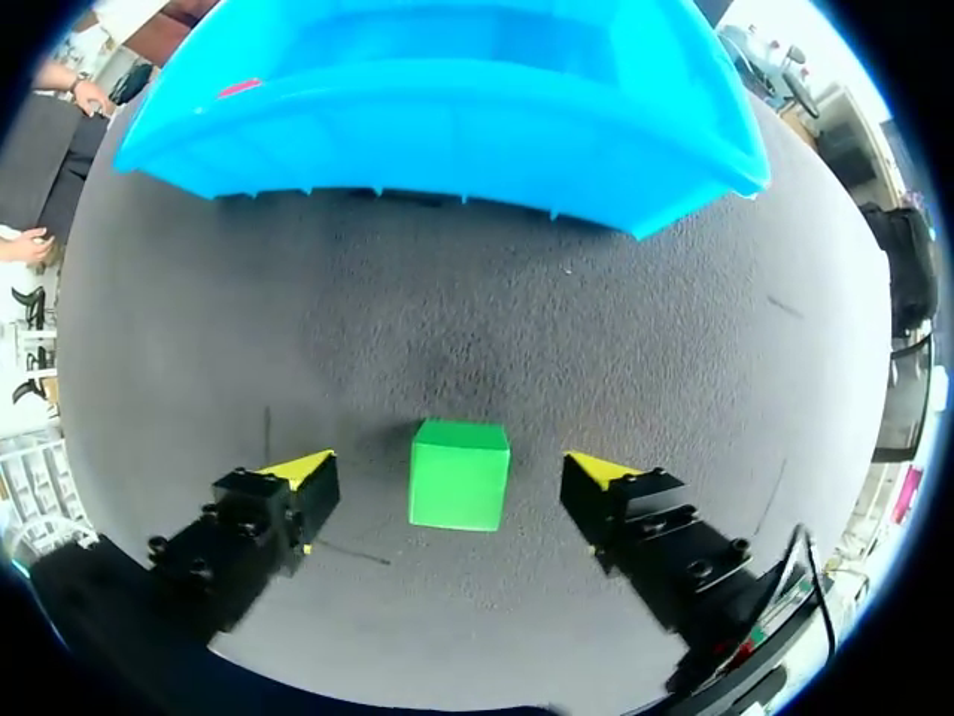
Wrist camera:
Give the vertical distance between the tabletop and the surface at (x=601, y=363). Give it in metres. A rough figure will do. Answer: 0.00
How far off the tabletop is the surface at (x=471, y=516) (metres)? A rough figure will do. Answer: 0.03
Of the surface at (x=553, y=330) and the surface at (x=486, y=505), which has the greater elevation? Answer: surface at (x=486, y=505)
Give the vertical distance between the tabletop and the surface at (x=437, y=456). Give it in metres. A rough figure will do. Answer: 0.03
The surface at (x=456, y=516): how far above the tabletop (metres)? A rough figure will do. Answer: 0.03
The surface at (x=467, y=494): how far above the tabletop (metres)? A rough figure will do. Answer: 0.03
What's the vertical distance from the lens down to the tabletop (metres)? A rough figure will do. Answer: 0.12
